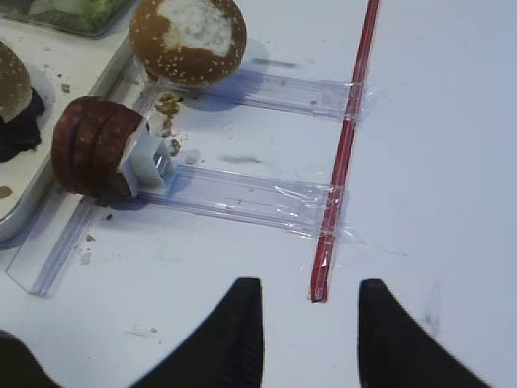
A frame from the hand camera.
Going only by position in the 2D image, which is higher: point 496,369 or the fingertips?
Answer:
In the 2D image, the fingertips appear higher than point 496,369.
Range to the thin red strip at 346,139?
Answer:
Looking through the camera, the thin red strip at 346,139 is about 377mm away.
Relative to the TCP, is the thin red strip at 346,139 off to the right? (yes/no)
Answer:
yes
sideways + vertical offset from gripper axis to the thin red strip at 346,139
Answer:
Aligning the claw with the thin red strip at 346,139 in the tool frame takes 30mm right and 33mm down.
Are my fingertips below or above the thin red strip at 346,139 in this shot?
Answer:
In the shot, the fingertips are below the thin red strip at 346,139.
